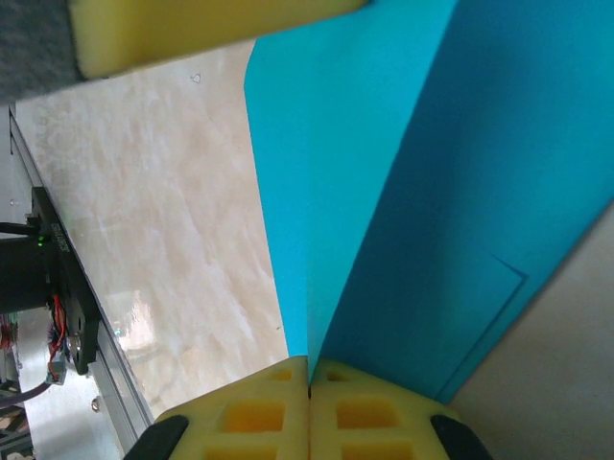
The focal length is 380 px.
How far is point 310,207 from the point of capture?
0.327 feet

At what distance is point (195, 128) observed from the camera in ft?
0.463

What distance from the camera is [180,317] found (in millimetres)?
166

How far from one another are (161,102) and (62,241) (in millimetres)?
220

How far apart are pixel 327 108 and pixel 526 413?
0.246ft

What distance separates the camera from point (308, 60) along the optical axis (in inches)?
3.75

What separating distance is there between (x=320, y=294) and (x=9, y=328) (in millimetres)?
777

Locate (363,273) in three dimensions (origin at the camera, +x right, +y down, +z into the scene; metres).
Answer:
(0.013, 0.009, 0.087)

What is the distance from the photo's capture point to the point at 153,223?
0.178m

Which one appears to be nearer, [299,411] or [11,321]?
[299,411]

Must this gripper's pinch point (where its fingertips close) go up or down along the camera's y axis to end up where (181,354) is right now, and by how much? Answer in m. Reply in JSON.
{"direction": "down", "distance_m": 0.019}

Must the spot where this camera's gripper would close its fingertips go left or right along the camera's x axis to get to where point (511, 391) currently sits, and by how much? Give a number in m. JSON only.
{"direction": "right", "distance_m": 0.036}

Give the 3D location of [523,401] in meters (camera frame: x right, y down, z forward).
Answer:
(0.038, 0.029, 0.066)

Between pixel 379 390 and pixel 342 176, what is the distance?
4.8 cm

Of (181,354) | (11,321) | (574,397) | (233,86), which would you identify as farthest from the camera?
(11,321)

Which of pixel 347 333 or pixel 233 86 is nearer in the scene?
pixel 347 333

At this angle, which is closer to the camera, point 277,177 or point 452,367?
point 452,367

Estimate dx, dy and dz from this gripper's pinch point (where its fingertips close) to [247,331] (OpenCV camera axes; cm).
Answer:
(-2.1, -0.2, 3.5)

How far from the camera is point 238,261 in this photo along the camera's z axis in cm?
12.8

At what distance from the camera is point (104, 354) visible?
10.64 inches

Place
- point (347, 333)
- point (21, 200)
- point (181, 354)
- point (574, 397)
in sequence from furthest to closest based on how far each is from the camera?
1. point (21, 200)
2. point (181, 354)
3. point (347, 333)
4. point (574, 397)

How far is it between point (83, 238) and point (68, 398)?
0.653 ft

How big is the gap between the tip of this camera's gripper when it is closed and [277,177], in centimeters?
5.5

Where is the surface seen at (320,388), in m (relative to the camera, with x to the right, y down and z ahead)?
(0.003, 0.030, 0.073)

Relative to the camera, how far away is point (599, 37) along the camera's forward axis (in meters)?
0.054

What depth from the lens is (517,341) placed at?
66 mm

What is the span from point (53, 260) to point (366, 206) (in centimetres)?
31.6
